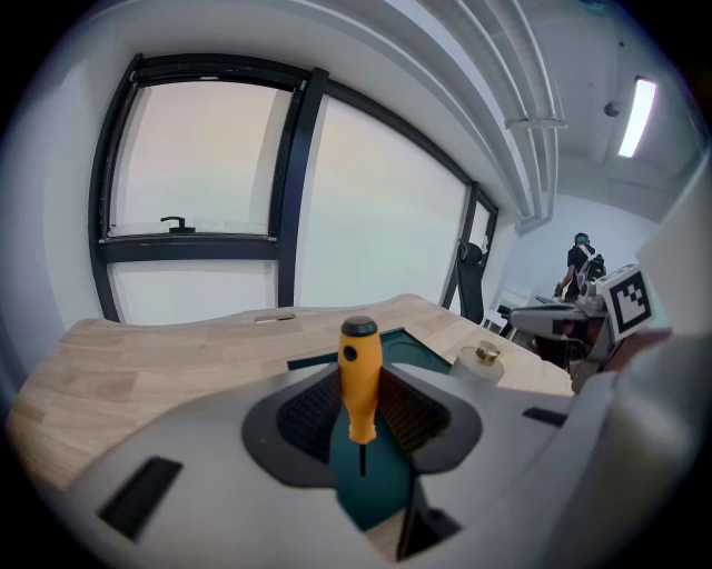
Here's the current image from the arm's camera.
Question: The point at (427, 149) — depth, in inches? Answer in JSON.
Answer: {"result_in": 37.2}

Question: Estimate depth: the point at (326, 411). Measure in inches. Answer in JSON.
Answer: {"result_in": 3.4}

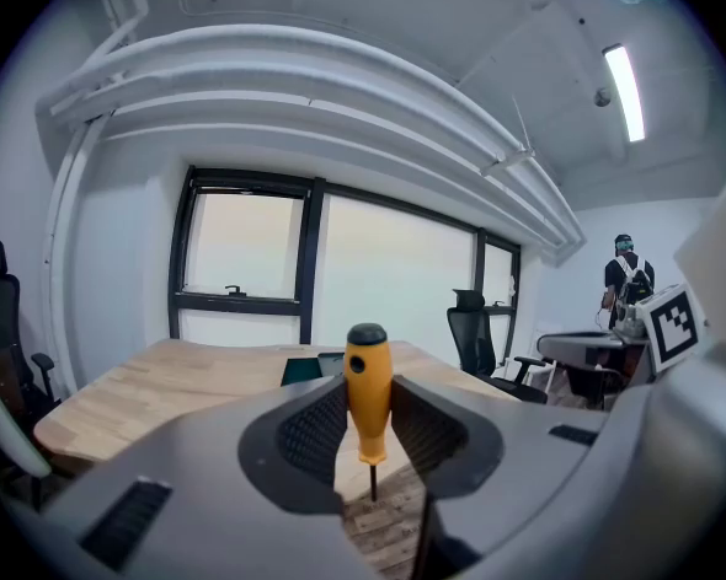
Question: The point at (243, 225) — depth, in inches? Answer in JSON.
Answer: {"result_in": 40.4}

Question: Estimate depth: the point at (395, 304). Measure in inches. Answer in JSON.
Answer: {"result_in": 57.7}

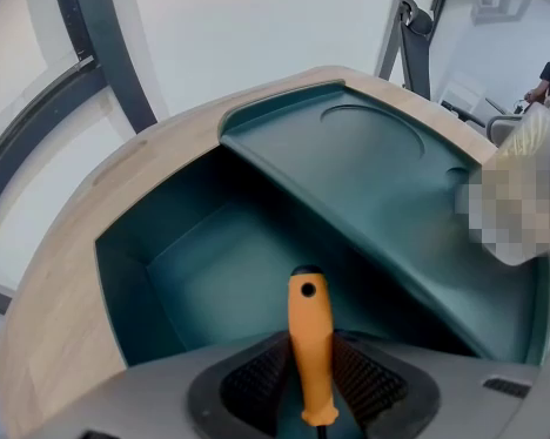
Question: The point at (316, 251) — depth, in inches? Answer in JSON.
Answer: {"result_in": 5.1}

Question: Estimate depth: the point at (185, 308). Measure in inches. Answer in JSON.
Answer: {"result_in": 4.7}

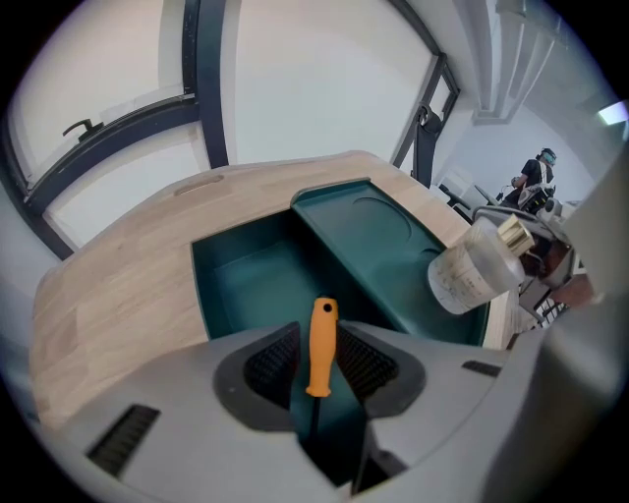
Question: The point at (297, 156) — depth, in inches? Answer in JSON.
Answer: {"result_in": 29.6}

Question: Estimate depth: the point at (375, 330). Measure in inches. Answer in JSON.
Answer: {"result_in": 3.5}

